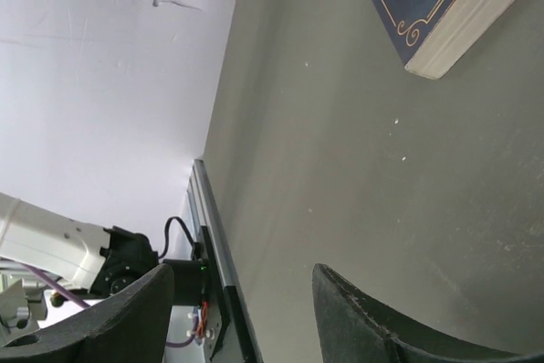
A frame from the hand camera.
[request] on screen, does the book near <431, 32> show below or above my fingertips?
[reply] above
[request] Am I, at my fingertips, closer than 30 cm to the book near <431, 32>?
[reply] yes
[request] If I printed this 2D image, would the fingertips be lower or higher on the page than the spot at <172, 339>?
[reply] higher
